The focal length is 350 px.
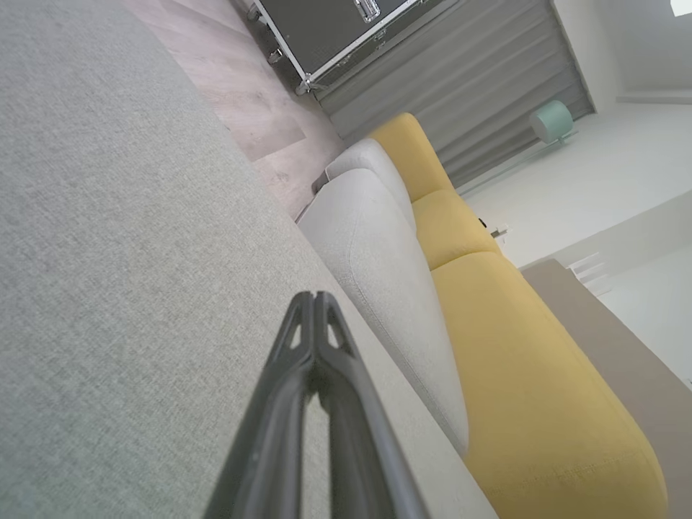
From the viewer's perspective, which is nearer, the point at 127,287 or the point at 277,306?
the point at 127,287

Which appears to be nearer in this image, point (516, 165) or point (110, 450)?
point (110, 450)

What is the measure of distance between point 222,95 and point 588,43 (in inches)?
127.91

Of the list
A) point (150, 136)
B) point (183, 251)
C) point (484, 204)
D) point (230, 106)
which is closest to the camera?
point (183, 251)

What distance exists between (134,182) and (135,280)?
0.217 feet

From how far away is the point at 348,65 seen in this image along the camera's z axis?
2.738m

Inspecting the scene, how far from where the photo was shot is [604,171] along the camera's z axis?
2314 millimetres

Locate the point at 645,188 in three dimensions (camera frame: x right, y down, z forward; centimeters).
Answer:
(154.2, -36.6, 193.1)

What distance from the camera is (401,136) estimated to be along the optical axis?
2.702 metres

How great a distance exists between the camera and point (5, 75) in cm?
15.0

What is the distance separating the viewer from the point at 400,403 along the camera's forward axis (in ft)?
1.263

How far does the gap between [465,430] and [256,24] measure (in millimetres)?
2921

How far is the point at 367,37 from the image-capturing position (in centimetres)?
222.5

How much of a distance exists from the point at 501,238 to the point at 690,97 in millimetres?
1598

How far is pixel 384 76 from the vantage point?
10.821 feet

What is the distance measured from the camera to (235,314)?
0.209m

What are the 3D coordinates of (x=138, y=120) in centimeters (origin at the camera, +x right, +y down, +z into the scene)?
(-13.9, -9.3, 22.5)

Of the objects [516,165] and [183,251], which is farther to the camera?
[516,165]

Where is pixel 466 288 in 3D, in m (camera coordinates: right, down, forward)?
(0.478, 0.119, 1.465)

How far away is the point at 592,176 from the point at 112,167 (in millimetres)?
2772

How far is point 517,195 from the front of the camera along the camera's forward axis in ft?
8.956

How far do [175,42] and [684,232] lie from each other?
94.22 inches

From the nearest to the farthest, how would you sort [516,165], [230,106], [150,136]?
1. [150,136]
2. [230,106]
3. [516,165]
